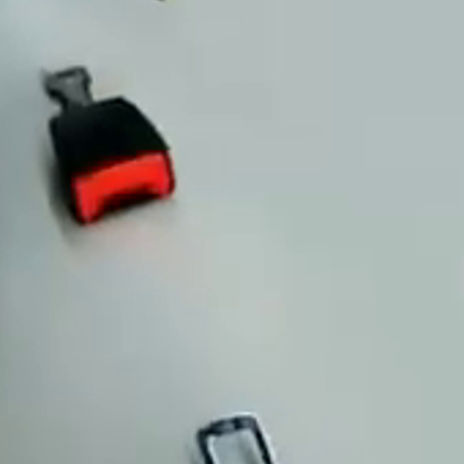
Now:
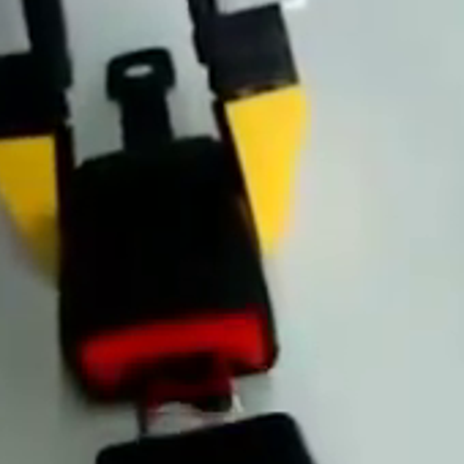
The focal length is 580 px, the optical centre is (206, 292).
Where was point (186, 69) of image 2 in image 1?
[86, 81]
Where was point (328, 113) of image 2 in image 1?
[177, 88]
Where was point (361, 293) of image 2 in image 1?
[209, 161]
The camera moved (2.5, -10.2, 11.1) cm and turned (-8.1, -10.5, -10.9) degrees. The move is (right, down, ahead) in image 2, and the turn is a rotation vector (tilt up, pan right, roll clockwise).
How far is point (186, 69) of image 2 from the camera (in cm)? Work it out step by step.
In image 1: (86, 81)
Lens distortion: too large to triangulate
Estimated depth ≈ 22.8 cm
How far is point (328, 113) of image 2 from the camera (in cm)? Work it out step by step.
In image 1: (177, 88)
Lens distortion: too large to triangulate
Estimated depth ≈ 20.8 cm
